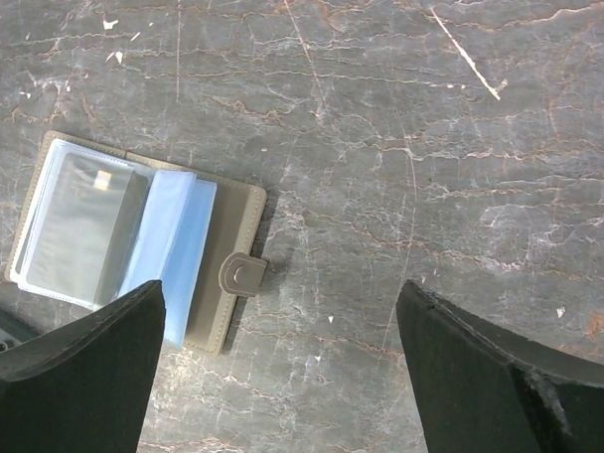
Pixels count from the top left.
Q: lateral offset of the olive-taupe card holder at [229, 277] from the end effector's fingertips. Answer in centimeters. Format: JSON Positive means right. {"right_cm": -2.8}
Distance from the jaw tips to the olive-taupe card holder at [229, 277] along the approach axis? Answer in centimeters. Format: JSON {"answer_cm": 5.0}
